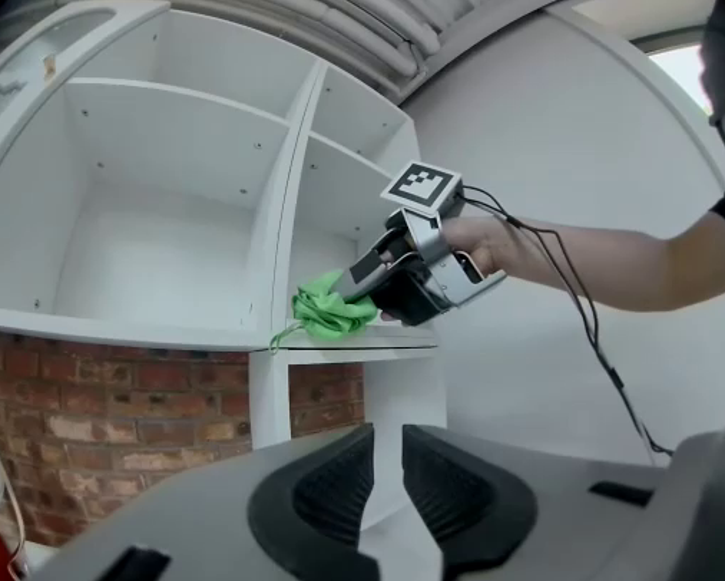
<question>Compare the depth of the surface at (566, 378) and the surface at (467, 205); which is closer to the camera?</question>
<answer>The surface at (566, 378).</answer>
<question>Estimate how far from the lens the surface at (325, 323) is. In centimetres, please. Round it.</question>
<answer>Approximately 23 cm.</answer>
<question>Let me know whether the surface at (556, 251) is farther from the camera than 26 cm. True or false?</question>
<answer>False.</answer>
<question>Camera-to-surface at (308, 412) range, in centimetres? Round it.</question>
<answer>Approximately 49 cm.</answer>
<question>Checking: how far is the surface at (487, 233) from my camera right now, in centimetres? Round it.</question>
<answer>Approximately 20 cm.</answer>
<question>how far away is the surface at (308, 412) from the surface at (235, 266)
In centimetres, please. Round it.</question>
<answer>Approximately 39 cm.</answer>
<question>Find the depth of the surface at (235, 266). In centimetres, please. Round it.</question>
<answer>Approximately 44 cm.</answer>
